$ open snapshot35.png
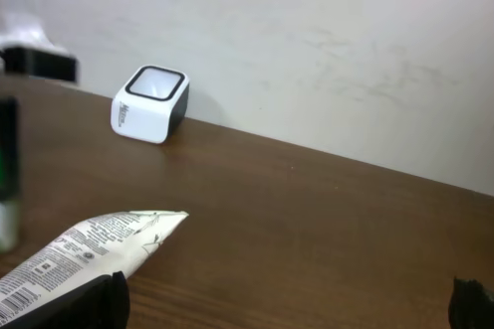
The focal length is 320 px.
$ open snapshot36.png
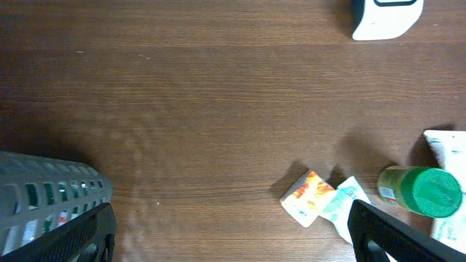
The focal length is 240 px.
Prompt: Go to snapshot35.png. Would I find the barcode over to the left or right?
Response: left

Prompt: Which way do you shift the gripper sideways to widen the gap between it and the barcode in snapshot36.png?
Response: left

